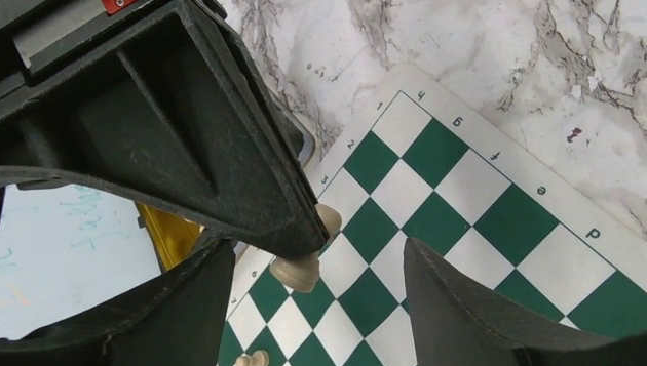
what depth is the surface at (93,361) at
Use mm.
61mm

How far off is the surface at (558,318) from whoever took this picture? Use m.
0.241m

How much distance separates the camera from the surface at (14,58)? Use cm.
13.6cm

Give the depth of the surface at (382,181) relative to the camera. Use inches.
13.0in

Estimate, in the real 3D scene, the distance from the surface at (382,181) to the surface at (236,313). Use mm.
189mm

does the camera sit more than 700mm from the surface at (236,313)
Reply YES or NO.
NO

